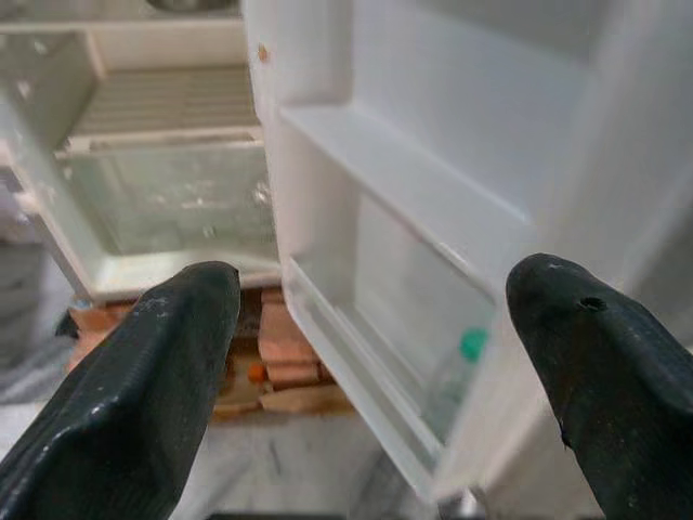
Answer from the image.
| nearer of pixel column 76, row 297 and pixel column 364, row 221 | pixel column 364, row 221 |
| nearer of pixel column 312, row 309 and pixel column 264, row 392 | pixel column 312, row 309 |
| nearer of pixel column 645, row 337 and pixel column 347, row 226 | pixel column 645, row 337 |
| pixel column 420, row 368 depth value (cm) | 50 |
